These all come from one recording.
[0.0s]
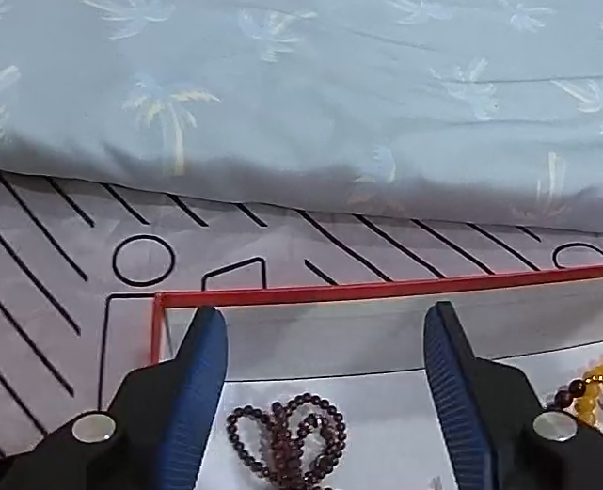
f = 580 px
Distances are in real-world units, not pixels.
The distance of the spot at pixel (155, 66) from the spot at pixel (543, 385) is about 22.7 cm.
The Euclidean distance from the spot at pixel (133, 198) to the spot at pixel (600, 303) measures 20.7 cm.
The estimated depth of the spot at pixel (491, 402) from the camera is 8.8 cm.
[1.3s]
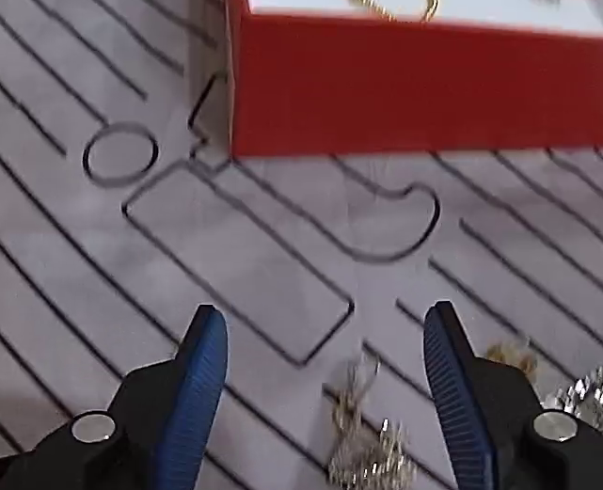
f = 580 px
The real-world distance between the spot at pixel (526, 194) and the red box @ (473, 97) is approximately 5.0 cm.
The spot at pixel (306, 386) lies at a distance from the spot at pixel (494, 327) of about 6.5 cm.
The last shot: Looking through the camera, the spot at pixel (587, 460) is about 7.0 cm away.
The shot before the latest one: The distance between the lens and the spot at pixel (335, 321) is 18.6 cm.
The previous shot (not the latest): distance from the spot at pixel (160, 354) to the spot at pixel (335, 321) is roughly 5.8 cm
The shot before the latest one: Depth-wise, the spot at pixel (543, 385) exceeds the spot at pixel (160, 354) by 7.2 cm.
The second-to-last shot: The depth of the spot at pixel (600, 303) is 21.0 cm.
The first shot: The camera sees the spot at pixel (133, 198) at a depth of 25.7 cm.
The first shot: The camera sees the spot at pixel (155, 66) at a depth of 25.7 cm.
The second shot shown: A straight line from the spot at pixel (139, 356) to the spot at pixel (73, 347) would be 2.0 cm long.
